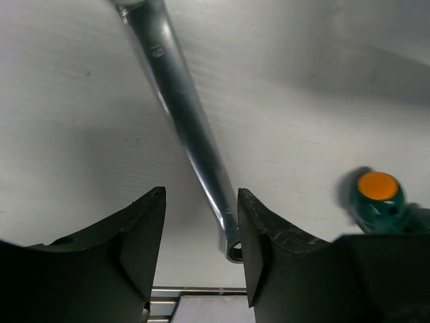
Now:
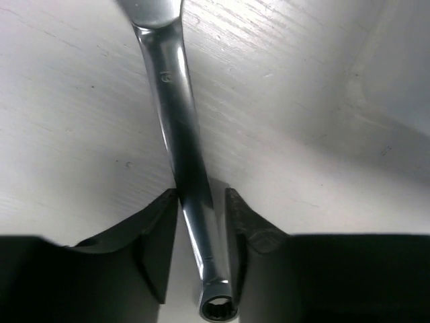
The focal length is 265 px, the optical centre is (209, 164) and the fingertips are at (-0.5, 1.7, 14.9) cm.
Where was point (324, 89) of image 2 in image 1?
[308, 30]
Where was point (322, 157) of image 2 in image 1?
[315, 97]
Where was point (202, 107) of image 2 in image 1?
[196, 71]
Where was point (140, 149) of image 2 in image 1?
[146, 125]
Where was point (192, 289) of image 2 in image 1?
[217, 238]
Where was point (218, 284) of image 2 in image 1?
[238, 231]
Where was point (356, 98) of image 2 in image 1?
[340, 33]
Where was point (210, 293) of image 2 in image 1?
[233, 240]
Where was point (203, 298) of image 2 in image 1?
[228, 245]
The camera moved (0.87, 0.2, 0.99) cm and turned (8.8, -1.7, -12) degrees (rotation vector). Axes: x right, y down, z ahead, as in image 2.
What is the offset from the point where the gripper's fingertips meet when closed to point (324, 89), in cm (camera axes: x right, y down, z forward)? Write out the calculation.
Match in image 1: (308, 30)
Lens distortion: small, but there's too little parallax to triangulate reliably
Estimated depth ≈ 13.0 cm
Right of the camera = (x - centre x) * depth / focal length = (324 - 209) * 13.0 / 265 = 5.6 cm
Down from the camera = (y - centre y) * depth / focal length = (89 - 164) * 13.0 / 265 = -3.7 cm
From the fingertips = (right, down, depth) - fingertips = (5.6, -3.7, 13.0) - (-0.5, 1.7, 14.9) = (6.1, -5.4, -1.9) cm
If I closed now, would that point be between the fingertips? no
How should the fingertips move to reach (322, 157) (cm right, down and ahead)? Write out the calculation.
Match in image 1: (315, 97)
Lens distortion: small
With the camera's turn undone = (315, 97) rotated by (-8.8, 1.7, 12) degrees = (329, 162)
Disparity in x = 329 - 322 = 7 px, too small to triangulate
Estimated depth ≈ 14.6 cm
Right of the camera = (x - centre x) * depth / focal length = (322 - 209) * 14.6 / 265 = 6.2 cm
Down from the camera = (y - centre y) * depth / focal length = (157 - 164) * 14.6 / 265 = -0.4 cm
From the fingertips = (right, down, depth) - fingertips = (6.2, -0.4, 14.6) - (-0.5, 1.7, 14.9) = (6.7, -2.1, -0.3) cm
If I closed now, would that point be between the fingertips? no
